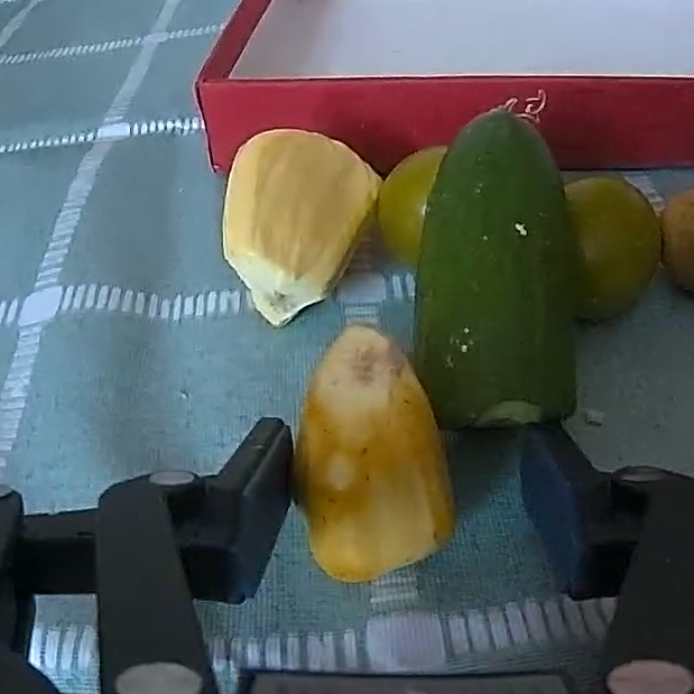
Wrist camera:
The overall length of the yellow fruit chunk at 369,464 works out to 1.5 inches.
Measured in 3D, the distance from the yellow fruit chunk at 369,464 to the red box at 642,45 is 10.6 inches.
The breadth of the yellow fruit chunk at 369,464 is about 1.0 inches.
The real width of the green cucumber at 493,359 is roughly 1.3 inches.
